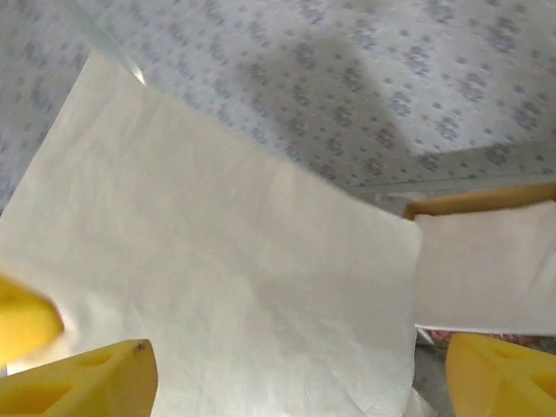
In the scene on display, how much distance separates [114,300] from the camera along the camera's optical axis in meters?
0.156

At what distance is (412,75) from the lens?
0.591 m

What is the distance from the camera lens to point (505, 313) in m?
0.432

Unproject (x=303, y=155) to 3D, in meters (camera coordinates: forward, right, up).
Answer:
(0.877, 0.056, 0.115)

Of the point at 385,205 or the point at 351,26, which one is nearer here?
the point at 351,26

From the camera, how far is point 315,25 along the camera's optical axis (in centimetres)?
60.5

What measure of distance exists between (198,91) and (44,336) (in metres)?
0.791

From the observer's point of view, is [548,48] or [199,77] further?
[199,77]

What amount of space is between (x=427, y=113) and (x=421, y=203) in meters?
0.145

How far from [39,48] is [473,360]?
0.938 m

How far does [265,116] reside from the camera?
0.835 meters

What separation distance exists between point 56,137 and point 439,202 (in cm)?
55.6

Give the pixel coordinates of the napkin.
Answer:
(223, 296)

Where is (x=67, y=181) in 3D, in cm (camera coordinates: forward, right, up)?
(16.0, -8.2, 1.0)

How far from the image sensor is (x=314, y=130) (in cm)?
79.4

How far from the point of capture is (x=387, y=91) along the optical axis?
0.635 metres

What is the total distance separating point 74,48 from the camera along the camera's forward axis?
836 millimetres

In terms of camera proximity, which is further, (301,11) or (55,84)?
(55,84)
